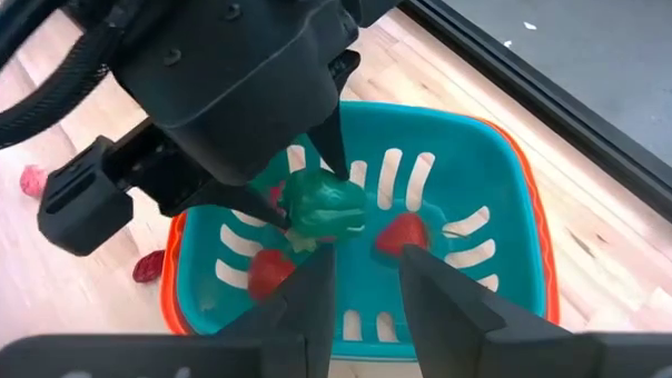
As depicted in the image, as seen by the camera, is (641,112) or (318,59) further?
(641,112)

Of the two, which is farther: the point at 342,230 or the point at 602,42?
the point at 602,42

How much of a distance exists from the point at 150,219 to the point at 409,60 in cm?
31.4

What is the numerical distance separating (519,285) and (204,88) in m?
0.219

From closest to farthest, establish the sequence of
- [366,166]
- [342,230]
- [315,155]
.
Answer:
[342,230] < [315,155] < [366,166]

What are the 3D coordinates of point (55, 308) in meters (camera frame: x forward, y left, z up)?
(0.282, 0.222, -0.095)

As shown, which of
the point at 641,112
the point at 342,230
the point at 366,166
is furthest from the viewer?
the point at 641,112

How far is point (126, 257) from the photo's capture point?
0.989 ft

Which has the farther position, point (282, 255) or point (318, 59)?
point (282, 255)

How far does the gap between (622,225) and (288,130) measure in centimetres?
35.7

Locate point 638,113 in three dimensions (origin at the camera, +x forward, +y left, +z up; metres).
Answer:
(1.377, -1.174, 0.291)

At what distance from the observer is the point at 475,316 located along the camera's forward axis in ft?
0.205

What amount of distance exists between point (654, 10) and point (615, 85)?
1.766ft

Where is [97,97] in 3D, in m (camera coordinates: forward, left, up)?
(0.375, 0.249, 0.096)

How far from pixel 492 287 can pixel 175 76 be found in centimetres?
25.5

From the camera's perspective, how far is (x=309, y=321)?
6.1cm

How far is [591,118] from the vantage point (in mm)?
360

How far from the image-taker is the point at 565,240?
1.038 ft

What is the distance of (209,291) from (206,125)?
0.531ft

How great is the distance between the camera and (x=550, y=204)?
0.332m

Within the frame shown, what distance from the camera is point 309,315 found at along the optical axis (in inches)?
2.48

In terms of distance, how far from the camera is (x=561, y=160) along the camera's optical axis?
13.92 inches

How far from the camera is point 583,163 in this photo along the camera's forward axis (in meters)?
0.353
